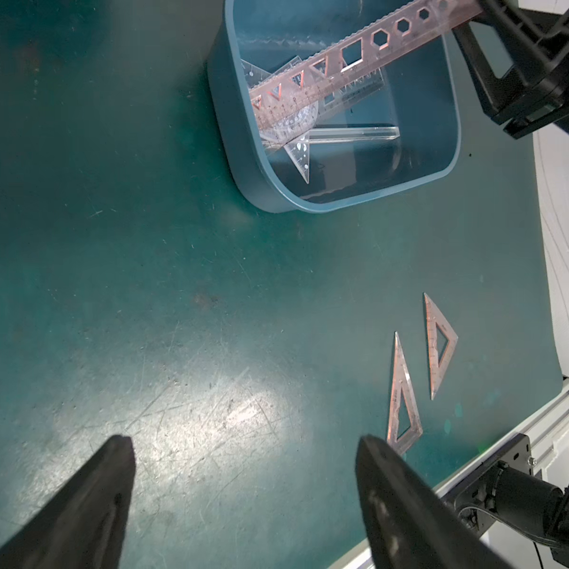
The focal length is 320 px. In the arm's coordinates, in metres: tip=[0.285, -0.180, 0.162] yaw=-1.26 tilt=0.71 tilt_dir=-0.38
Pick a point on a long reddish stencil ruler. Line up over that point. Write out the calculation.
Long reddish stencil ruler: at (352, 59)
Going straight down, the gripper lands at: (145, 365)
Gap right in the picture ≈ 0.133 m
Gap up in the picture ≈ 0.211 m
Picture right, in the arm's axes = (cos(yaw), sin(yaw)) = (cos(-1.26), sin(-1.26)) = (0.306, -0.952)
Picture up, in the arm's axes = (-sin(yaw), cos(yaw)) = (0.952, 0.306)
Move = gap right × picture right + gap up × picture up = 0.133 × (0.306, -0.952) + 0.211 × (0.952, 0.306) = (0.242, -0.062) m
Goal = tip + move = (0.285, -0.180) + (0.242, -0.062) = (0.527, -0.242) m
Length of the move = √(0.242² + (-0.062)²) = 0.250 m
Lined up already (within 0.02 m)? 0.250 ≥ 0.02, so no
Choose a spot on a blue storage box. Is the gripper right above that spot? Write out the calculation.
Blue storage box: at (288, 197)
Going straight down, the gripper lands at: (145, 365)
Gap right in the picture ≈ 0.081 m
Gap up in the picture ≈ 0.109 m
Picture right, in the arm's axes = (cos(yaw), sin(yaw)) = (cos(-1.26), sin(-1.26)) = (0.306, -0.952)
Picture up, in the arm's axes = (-sin(yaw), cos(yaw)) = (0.952, 0.306)
Move = gap right × picture right + gap up × picture up = 0.081 × (0.306, -0.952) + 0.109 × (0.952, 0.306) = (0.129, -0.044) m
Goal = tip + move = (0.285, -0.180) + (0.129, -0.044) = (0.414, -0.224) m
Length of the move = √(0.129² + (-0.044)²) = 0.136 m
Lined up (within 0.02 m)? 0.136 ≥ 0.02, so no
